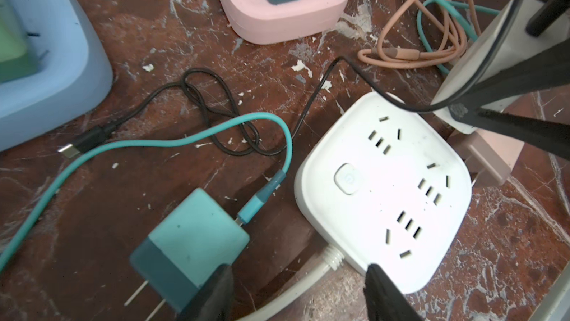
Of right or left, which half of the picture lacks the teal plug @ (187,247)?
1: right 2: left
1
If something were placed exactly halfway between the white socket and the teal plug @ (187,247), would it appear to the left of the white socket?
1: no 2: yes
2
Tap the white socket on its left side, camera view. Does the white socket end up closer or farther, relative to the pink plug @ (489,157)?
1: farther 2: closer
2
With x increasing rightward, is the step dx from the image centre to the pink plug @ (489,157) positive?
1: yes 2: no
1
